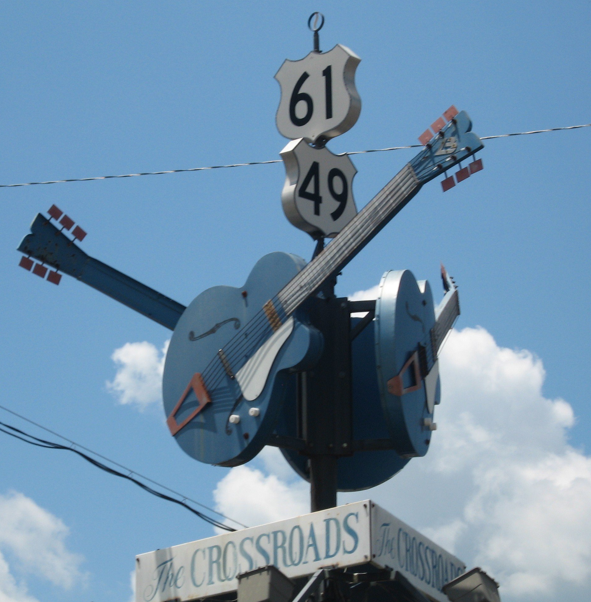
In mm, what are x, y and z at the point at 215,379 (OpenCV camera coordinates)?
(-1003, 979, 14584)

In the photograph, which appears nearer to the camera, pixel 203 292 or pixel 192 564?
pixel 192 564

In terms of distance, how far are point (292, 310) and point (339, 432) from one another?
5.28 ft

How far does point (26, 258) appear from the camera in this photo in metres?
15.9

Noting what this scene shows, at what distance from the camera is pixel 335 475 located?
14.2 metres

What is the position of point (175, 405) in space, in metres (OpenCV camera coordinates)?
(-1.52, 1.33, 14.80)

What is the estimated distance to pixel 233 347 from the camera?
1455 centimetres

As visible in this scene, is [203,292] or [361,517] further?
[203,292]

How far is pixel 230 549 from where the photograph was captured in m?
12.5

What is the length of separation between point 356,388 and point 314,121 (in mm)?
3721

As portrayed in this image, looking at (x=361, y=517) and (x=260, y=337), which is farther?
(x=260, y=337)

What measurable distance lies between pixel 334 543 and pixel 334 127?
5.96m

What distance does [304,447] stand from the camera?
1425 cm

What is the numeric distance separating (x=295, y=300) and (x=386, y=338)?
4.44ft

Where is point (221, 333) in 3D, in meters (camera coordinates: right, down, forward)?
(-0.94, 0.41, 14.78)

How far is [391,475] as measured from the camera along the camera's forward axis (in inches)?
580

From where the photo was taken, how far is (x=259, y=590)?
1131cm

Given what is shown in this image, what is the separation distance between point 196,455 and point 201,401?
678 mm

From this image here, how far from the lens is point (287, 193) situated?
49.0ft

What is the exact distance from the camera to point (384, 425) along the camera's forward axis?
559 inches

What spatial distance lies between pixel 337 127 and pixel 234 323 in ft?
9.78
